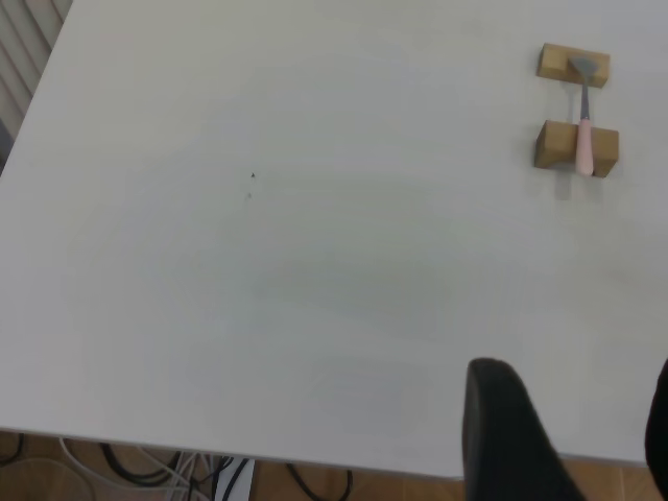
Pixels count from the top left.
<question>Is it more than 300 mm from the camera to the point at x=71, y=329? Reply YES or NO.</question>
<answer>YES</answer>
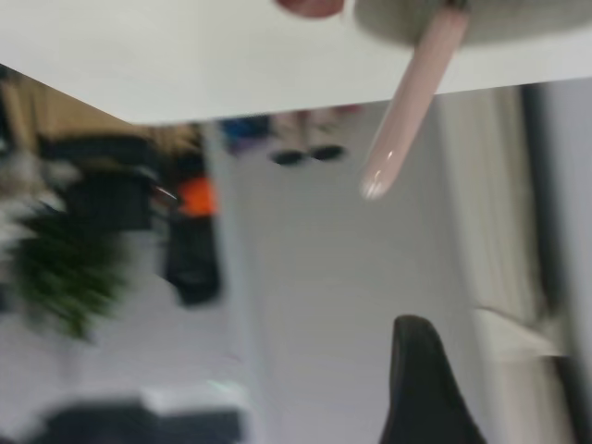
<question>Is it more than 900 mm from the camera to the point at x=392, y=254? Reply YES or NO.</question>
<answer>YES</answer>
